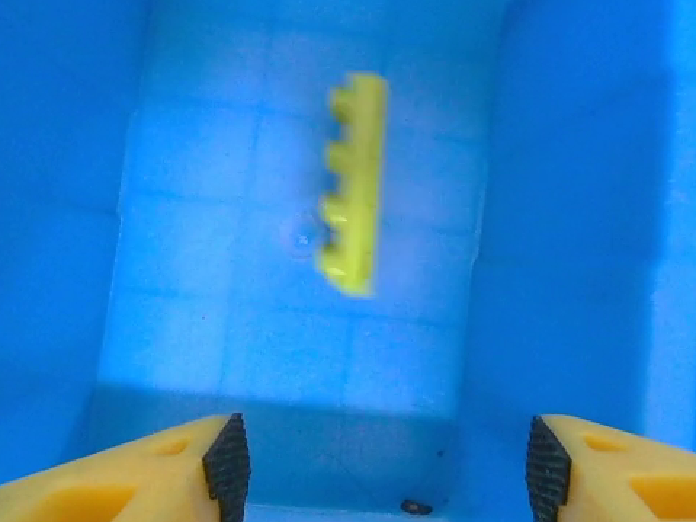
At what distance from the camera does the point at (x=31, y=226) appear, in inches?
5.6 in.

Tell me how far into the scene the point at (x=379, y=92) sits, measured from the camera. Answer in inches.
7.5 in.

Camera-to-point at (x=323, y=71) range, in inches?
8.0 in.

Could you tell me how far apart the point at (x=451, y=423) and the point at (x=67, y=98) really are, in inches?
6.2 in.

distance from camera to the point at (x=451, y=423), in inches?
8.0 in.

